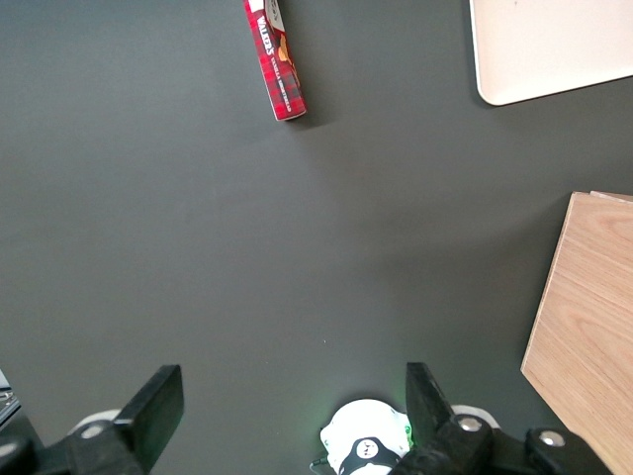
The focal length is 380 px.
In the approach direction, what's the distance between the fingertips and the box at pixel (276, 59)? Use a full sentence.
Ignoring sideways offset, the box at pixel (276, 59) is ahead of the fingertips along the gripper's pointing direction by 356 mm.
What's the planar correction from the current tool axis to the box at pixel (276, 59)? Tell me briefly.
Move the gripper 39 mm left and 225 mm up.
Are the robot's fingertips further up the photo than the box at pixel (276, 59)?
No.
